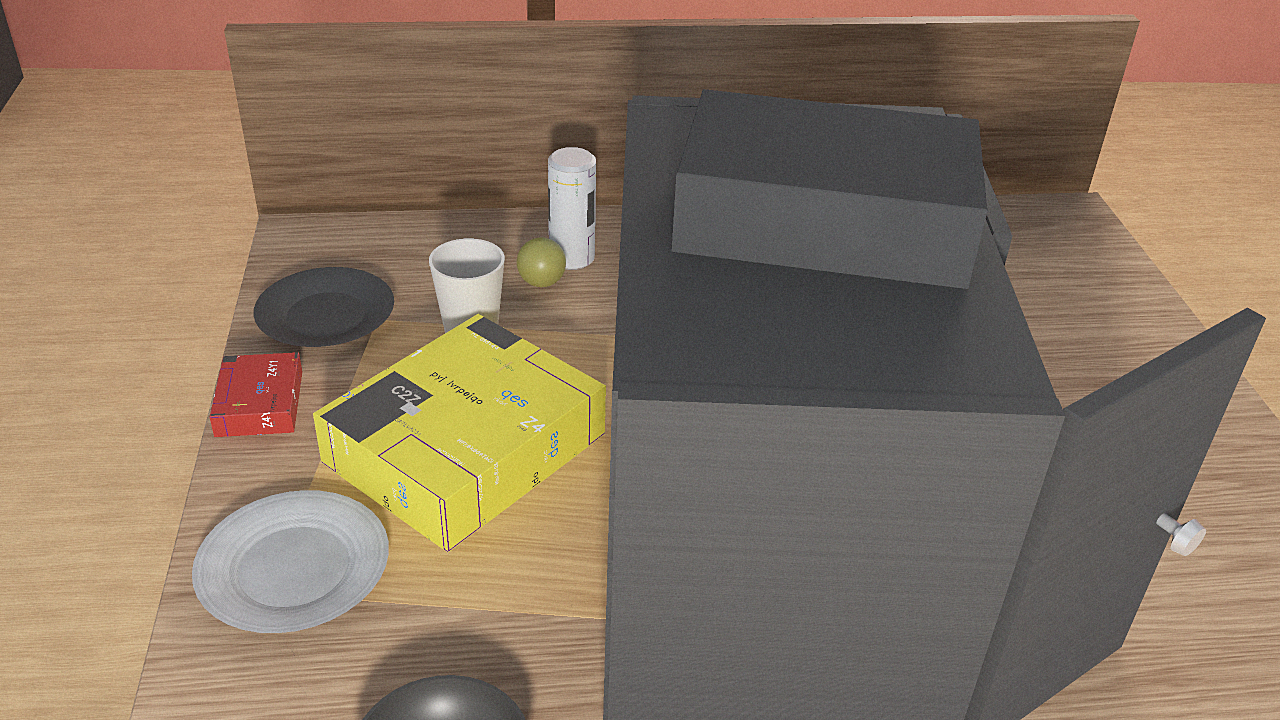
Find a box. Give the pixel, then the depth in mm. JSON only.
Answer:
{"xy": [256, 395], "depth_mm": 1158}

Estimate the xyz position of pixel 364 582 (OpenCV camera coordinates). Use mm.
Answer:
(-227, 183, 997)

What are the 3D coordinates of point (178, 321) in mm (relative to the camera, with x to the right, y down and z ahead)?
(-985, -82, 2581)

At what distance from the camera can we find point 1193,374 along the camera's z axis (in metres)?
0.756

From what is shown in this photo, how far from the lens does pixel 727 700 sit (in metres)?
0.862

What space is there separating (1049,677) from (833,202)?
0.413 meters

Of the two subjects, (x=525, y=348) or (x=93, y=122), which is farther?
(x=93, y=122)

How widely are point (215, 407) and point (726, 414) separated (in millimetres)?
634

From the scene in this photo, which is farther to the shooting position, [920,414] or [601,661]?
[601,661]

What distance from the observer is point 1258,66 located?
369.3cm

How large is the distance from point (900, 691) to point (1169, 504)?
23.4 centimetres

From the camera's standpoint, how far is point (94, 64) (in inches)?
138.32

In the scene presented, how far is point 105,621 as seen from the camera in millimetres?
1947

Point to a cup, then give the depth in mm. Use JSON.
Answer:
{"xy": [467, 291], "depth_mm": 1204}

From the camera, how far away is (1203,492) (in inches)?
44.76

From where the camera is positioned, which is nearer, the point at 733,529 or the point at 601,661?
the point at 733,529

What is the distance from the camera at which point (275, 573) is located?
101.2cm

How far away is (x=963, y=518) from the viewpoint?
29.34 inches

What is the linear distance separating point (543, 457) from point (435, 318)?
0.283 m
